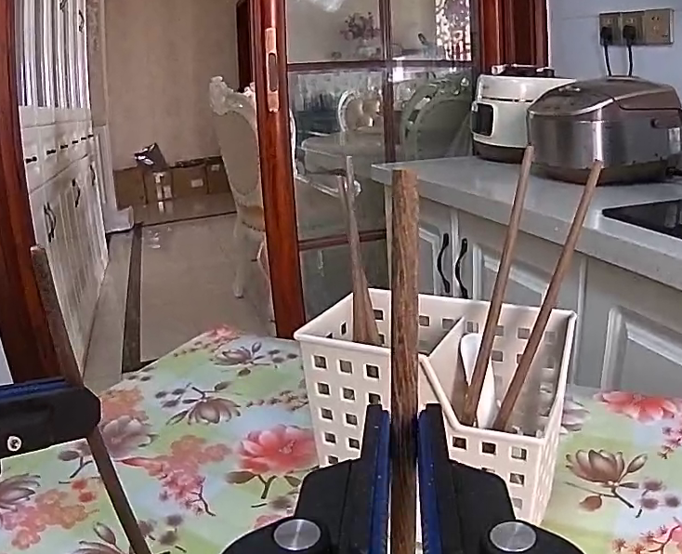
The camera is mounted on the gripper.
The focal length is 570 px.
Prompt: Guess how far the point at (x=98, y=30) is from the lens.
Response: around 183.7 inches

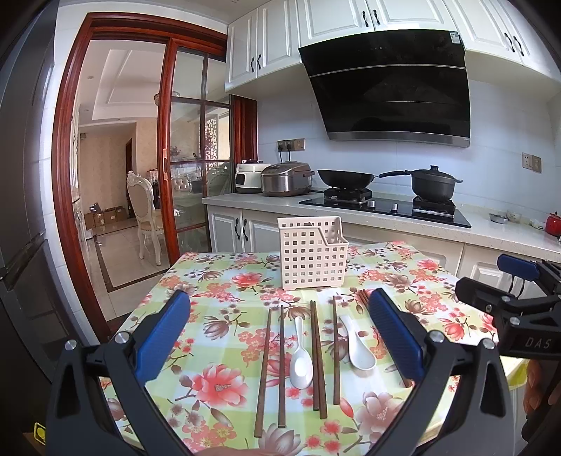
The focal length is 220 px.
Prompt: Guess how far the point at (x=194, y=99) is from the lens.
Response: around 54.4 inches

